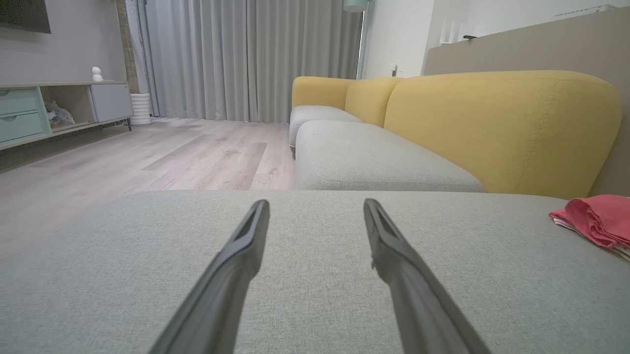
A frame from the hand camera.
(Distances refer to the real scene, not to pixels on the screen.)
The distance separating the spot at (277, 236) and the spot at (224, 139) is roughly 2327mm.
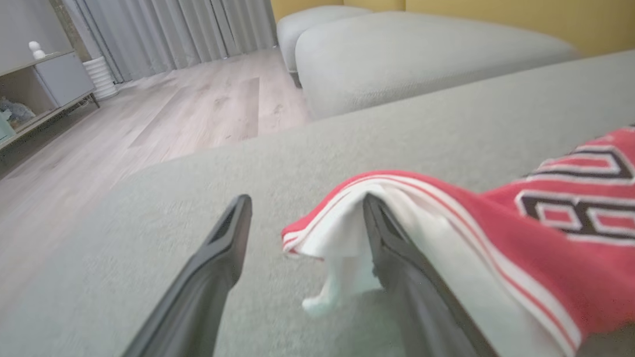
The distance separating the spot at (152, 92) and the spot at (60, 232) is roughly 1927mm.
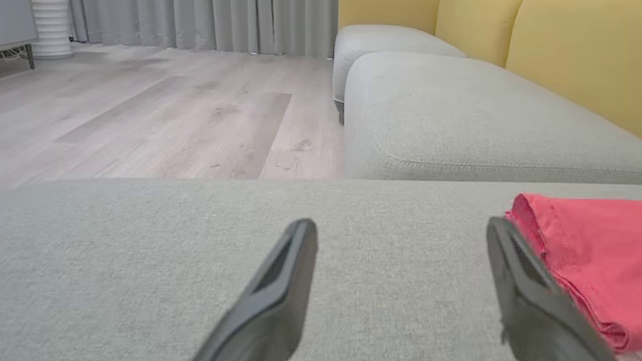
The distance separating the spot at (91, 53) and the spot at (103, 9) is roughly 527mm.
